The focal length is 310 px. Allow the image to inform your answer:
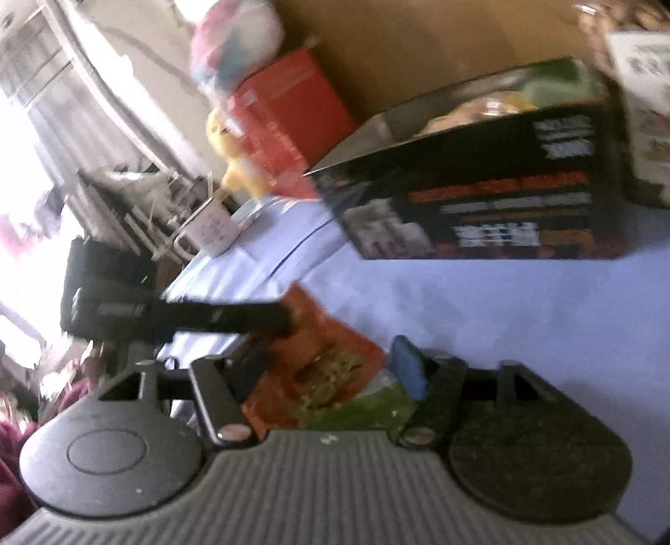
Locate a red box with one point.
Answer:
(285,122)

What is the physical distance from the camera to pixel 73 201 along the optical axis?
64.93 inches

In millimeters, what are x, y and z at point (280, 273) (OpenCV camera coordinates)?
(-56, 2, 344)

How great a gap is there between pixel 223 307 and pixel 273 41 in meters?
0.36

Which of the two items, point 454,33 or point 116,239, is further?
point 116,239

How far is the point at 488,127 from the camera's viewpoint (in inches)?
4.63

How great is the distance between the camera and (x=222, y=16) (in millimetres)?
282

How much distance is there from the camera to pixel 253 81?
331 millimetres

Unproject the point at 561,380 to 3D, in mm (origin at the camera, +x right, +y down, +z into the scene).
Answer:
(98, 46, 100)

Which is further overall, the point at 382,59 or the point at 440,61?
the point at 382,59

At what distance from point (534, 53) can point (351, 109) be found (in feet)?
0.91

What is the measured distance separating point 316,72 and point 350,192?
272mm

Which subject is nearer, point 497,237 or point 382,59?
point 497,237

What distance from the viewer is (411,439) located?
5.6 centimetres

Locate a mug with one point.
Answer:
(210, 231)

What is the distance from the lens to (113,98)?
0.88 m

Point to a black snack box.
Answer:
[482,189]

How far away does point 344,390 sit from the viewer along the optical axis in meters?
0.16

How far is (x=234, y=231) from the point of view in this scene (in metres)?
0.57

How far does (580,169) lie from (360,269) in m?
0.19
